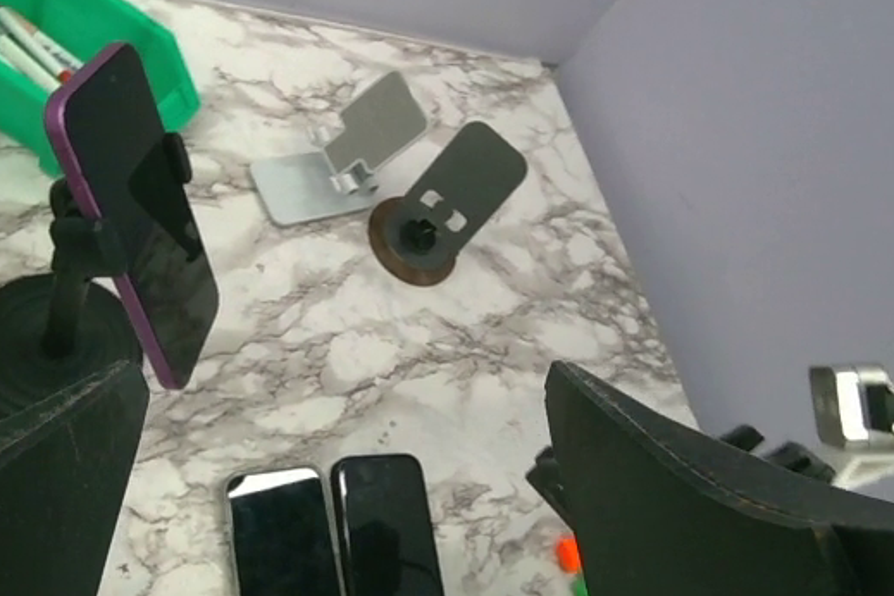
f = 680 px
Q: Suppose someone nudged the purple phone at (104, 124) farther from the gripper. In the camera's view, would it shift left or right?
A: left
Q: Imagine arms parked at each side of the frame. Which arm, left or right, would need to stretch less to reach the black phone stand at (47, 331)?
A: left
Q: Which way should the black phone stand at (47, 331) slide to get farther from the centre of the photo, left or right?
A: left
